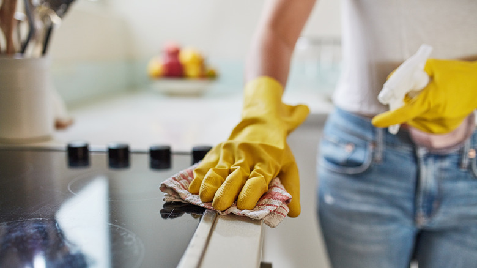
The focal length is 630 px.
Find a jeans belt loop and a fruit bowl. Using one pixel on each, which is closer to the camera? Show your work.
Jeans belt loop: at (379, 144), depth ≈ 125.4 cm
Fruit bowl: at (182, 86), depth ≈ 225.1 cm
Compare the depths: 125.4 < 225.1
Closer: jeans belt loop
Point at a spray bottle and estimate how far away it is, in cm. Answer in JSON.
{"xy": [405, 81], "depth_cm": 104.2}
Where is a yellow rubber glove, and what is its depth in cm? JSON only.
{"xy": [252, 152], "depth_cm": 99.6}
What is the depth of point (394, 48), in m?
1.233
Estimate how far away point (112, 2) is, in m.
2.511
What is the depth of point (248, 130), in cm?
104.0
